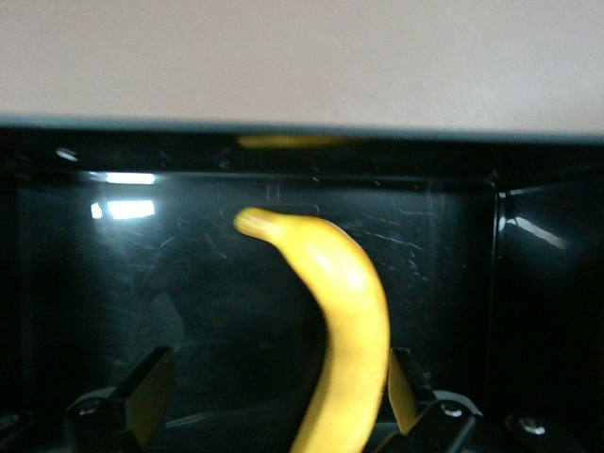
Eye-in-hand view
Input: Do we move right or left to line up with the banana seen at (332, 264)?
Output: Right
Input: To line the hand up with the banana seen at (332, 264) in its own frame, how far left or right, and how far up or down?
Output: 25 mm to the right and 41 mm up
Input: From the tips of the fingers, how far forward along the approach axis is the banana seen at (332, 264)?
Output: 37 mm
